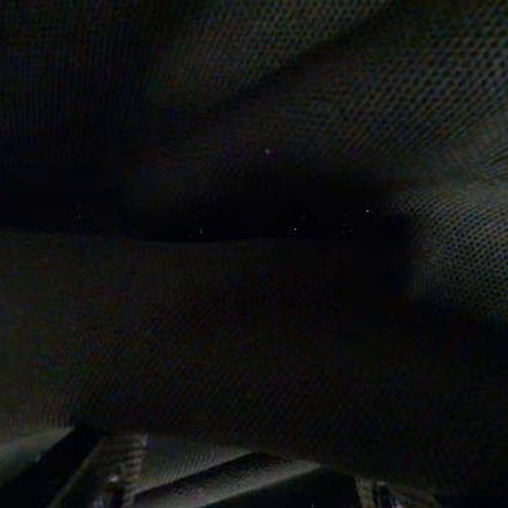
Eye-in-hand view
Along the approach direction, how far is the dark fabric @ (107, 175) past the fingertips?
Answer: 2.0 cm
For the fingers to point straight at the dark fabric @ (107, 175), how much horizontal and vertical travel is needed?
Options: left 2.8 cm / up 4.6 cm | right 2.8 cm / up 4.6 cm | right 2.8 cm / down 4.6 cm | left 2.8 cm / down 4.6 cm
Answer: left 2.8 cm / up 4.6 cm
